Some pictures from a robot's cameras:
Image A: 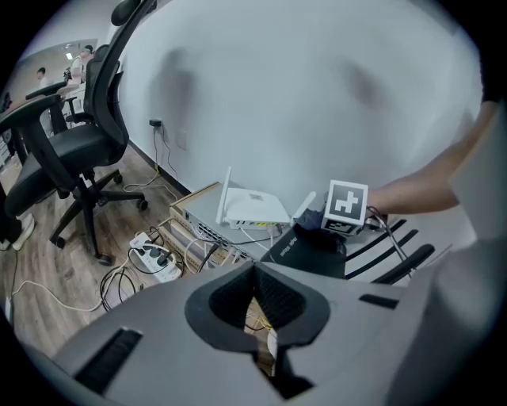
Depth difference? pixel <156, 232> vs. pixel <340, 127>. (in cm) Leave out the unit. 16.2
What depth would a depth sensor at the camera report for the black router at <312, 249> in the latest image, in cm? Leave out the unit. 25.0
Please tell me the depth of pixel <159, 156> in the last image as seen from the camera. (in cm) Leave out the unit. 69.6
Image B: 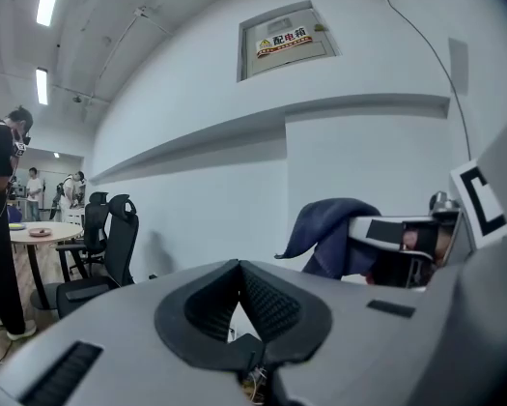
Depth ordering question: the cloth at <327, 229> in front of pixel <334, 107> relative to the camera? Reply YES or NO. YES
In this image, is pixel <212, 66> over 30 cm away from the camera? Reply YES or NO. YES
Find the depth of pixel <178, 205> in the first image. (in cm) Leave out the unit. 32.4
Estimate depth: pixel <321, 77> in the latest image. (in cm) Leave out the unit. 39.2
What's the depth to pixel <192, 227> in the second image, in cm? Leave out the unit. 88.3
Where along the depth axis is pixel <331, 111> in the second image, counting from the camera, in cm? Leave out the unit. 43.8
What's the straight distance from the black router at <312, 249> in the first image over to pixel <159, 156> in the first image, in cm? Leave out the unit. 102.2
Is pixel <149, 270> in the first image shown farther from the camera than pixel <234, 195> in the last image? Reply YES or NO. NO
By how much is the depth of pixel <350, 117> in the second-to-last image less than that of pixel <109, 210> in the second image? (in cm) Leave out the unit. 58.7
